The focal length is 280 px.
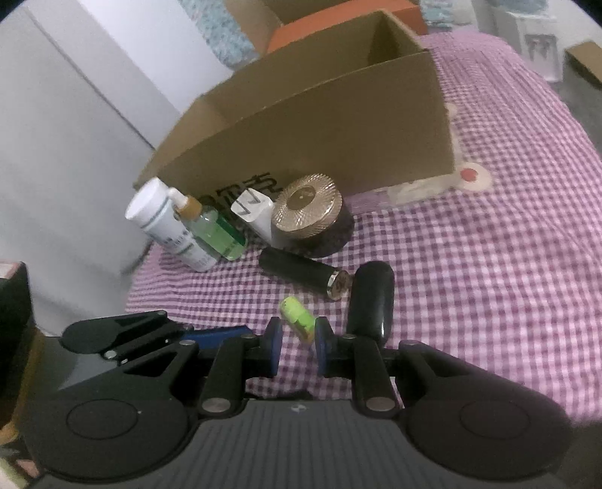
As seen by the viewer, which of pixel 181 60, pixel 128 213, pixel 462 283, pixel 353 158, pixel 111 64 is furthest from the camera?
pixel 181 60

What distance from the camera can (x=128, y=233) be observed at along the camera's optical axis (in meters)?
1.108

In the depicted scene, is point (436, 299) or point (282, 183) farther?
point (282, 183)

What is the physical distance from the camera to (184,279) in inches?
12.24

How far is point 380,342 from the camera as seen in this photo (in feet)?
0.525

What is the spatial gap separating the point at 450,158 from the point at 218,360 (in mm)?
218

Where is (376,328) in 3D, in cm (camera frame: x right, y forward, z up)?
(4.7, 16.3, -4.4)

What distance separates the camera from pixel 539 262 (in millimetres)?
136

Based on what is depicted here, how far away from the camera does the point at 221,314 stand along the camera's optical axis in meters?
0.253

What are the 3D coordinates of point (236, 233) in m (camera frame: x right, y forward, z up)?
(-0.062, 0.272, 0.022)

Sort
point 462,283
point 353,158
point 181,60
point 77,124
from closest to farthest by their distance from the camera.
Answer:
point 462,283 → point 353,158 → point 77,124 → point 181,60

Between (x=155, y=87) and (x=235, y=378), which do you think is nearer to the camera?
(x=235, y=378)

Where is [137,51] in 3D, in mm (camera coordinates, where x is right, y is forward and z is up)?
(-635, 748, 808)

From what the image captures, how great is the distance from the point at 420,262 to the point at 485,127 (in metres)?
0.171

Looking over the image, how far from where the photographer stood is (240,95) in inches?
14.80

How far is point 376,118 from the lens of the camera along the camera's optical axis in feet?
0.583

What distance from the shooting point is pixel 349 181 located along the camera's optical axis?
0.236 m

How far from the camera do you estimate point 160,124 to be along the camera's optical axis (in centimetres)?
101.2

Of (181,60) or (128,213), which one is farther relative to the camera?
(181,60)

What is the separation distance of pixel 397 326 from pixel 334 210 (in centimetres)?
9.3

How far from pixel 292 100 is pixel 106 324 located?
0.660 feet

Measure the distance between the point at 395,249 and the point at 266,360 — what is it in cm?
14.4

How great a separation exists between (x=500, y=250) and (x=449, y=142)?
9.0 cm
